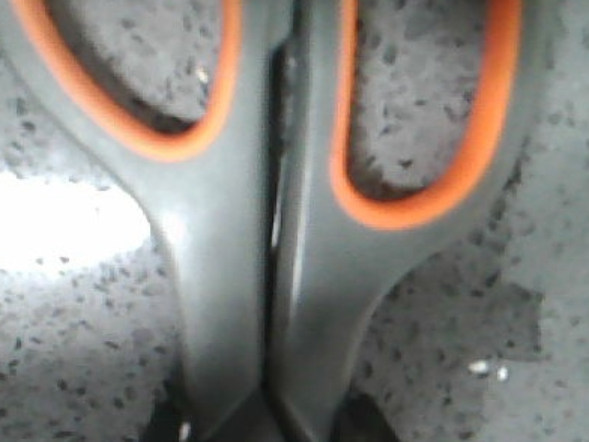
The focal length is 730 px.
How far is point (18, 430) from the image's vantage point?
121mm

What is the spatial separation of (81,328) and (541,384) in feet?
0.257

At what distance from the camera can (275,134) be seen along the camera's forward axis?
10.8cm

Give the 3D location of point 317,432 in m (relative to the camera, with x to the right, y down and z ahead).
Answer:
(0.003, 0.029, 0.100)

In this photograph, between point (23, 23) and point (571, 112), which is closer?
point (23, 23)

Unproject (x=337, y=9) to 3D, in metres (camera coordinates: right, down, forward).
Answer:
(0.006, -0.029, 0.103)

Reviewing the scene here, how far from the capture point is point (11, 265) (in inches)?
4.58

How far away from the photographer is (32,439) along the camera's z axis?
122 mm

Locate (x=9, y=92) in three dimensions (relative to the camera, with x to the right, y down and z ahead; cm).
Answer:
(-4.3, -2.0, 11.1)

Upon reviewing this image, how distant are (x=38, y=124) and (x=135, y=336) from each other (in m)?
0.037

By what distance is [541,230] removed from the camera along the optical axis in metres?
0.123

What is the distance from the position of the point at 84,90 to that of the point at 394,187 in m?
0.049

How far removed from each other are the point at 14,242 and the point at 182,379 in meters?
0.035

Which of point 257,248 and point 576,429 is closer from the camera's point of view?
point 257,248

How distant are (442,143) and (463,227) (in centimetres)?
1.4

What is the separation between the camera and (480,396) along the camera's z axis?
127 millimetres

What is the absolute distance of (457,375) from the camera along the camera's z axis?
126 millimetres

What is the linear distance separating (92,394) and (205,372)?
0.023 metres

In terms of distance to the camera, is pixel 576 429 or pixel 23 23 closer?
pixel 23 23

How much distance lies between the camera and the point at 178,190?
0.105 m

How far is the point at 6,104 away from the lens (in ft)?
0.367
